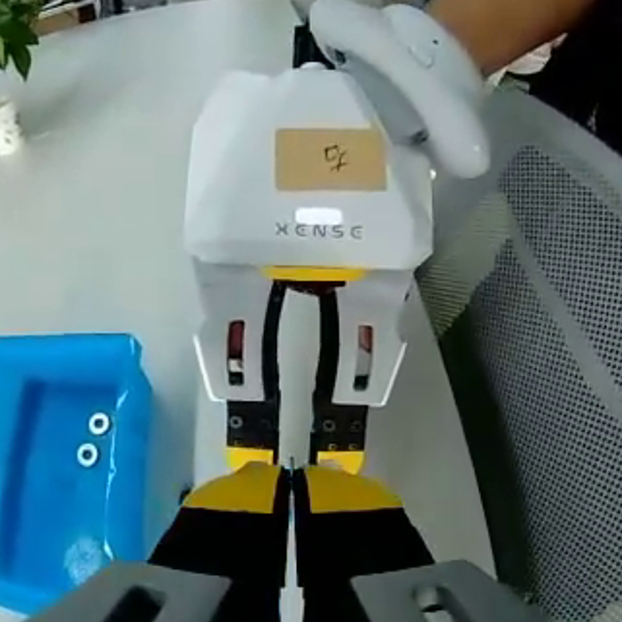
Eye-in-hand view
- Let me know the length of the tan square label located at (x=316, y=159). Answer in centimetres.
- Around 2.4 cm.
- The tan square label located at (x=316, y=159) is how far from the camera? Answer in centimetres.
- Around 8.7 cm.
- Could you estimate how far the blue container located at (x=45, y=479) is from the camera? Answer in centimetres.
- Around 20.5 cm.
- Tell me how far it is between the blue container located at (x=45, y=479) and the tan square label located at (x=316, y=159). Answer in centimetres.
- Around 25.2 cm.
